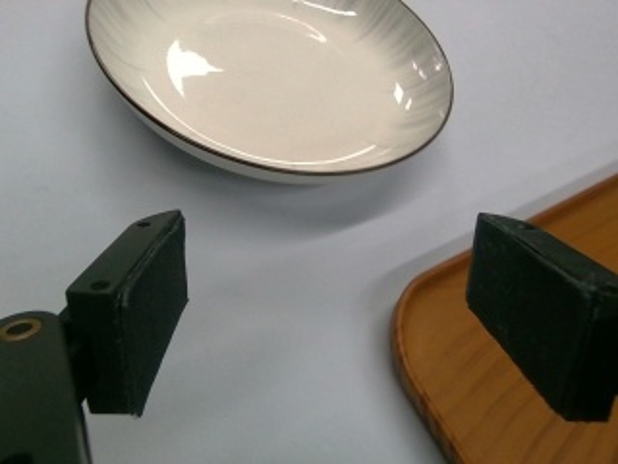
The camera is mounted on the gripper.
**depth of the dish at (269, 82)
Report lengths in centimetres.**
approximately 22.8 cm

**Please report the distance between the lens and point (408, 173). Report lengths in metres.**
approximately 0.223 m

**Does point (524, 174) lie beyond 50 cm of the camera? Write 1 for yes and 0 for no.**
0

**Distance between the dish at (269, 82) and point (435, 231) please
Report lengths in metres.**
approximately 0.118 m

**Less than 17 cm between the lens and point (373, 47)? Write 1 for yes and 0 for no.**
0

